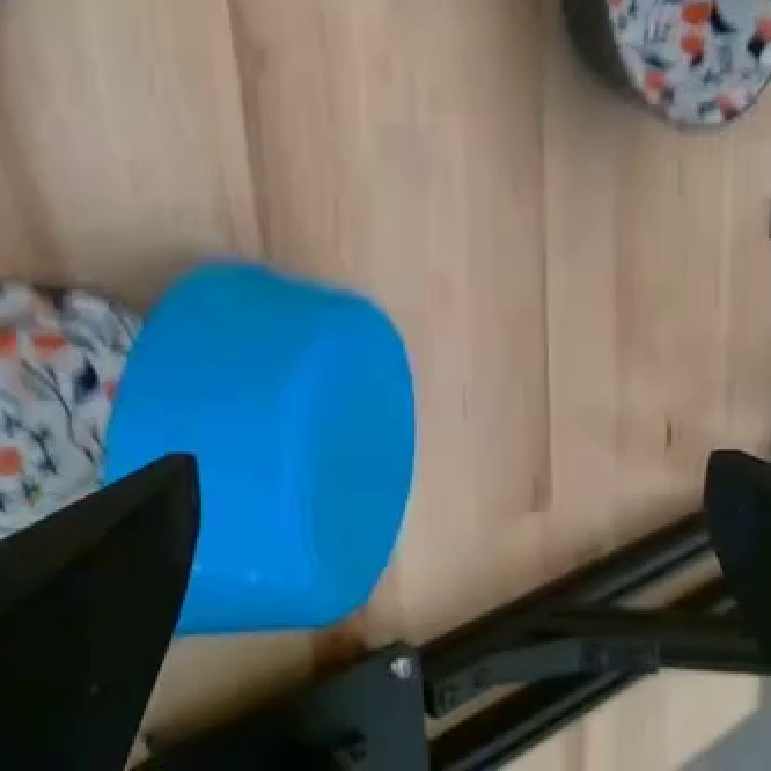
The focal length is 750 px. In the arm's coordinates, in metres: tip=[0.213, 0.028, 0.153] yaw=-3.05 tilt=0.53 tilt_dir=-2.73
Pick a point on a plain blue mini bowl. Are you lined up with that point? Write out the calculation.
Plain blue mini bowl: at (265, 385)
Spot straight below the gripper: (264, 384)
Gap right in the image ≈ 0.001 m
Gap up in the image ≈ 0.000 m
Image right, in the arm's axes = (cos(yaw), sin(yaw)) = (cos(-3.05), sin(-3.05)) = (-0.996, -0.091)
Image up, in the arm's axes = (-sin(yaw), cos(yaw)) = (0.091, -0.996)
Move = gap right × image right + gap up × image up = 0.001 × (-0.996, -0.091) + 0.000 × (0.091, -0.996) = (-0.001, 0.000) m
New position = tip + move = (0.213, 0.028) + (-0.001, 0.000) = (0.212, 0.028) m
Length of the move = √((-0.001)² + 0.000²) = 0.001 m
Lined up (within 0.02 m)? 0.001 < 0.02, so yes
